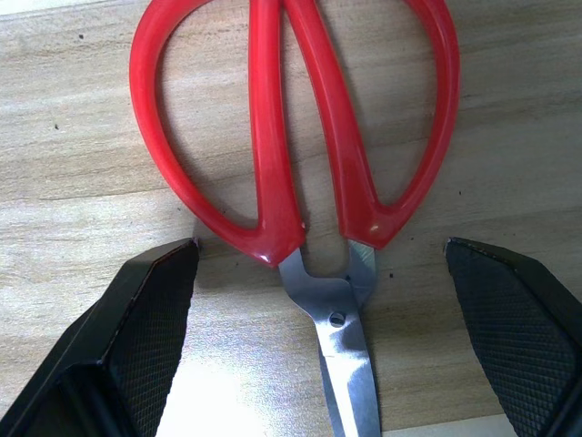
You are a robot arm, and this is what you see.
Q1. which one is more distant the matt grained wood table located at (x=82, y=172) or the spot at (x=480, y=316)
A1. the matt grained wood table located at (x=82, y=172)

Q2. Work out how far the red scissors located at (x=300, y=137) is from the matt grained wood table located at (x=82, y=172). Answer in inches.
A2. 2.5 in

Q3. dist the spot at (x=409, y=264) to the spot at (x=189, y=391)? Answer in inches.
A3. 3.0 in

Q4. Need depth of the red scissors located at (x=300, y=137) from the camera. Answer in inches.
A4. 4.0 in

Q5. Find the real distance, not the image one, between the spot at (x=45, y=82) and the spot at (x=173, y=97). Answer in inches.
A5. 1.5 in

Q6. What's the camera's distance to the spot at (x=406, y=303)? Answer in inches.
A6. 4.0 in

